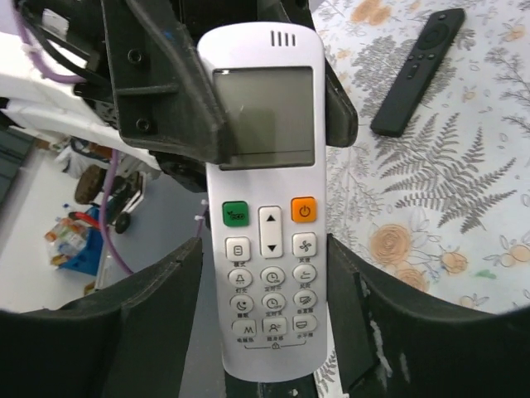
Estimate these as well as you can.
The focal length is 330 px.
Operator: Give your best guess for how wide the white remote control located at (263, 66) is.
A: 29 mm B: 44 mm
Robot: B
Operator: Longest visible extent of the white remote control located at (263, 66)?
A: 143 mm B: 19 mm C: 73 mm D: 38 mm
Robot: A
